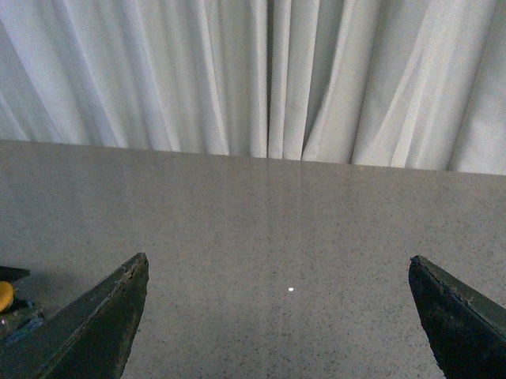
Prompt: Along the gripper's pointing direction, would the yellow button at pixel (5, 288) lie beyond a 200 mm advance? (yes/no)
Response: No

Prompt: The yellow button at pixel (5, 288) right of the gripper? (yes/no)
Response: No

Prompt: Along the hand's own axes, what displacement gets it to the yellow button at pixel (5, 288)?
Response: Left by 254 mm; down by 168 mm; forward by 144 mm

